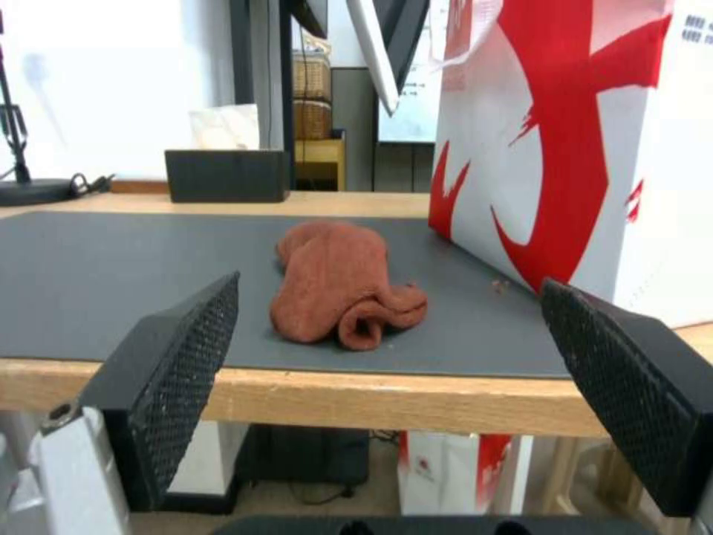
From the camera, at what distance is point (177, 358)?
3.24 inches

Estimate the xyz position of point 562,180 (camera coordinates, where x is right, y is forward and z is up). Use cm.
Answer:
(16.8, 28.9, 5.3)

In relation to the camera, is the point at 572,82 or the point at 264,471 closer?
the point at 572,82

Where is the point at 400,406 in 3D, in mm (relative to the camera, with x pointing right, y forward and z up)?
(29, 221, -63)

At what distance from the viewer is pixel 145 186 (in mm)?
841

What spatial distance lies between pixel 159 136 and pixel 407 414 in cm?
98.9

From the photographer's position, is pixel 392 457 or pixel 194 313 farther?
pixel 392 457

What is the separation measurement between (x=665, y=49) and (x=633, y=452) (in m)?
0.233

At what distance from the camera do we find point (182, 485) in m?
1.095

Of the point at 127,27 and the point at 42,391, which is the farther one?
the point at 127,27

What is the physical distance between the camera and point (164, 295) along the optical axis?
0.329 m

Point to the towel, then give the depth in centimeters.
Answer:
(342, 286), 26.1 centimeters

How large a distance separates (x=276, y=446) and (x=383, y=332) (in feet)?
3.543

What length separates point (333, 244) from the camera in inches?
10.94

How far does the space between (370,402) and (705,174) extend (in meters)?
0.272

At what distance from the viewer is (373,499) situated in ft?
3.652

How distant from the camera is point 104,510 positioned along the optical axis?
0.198 ft

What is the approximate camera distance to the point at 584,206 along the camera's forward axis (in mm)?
273
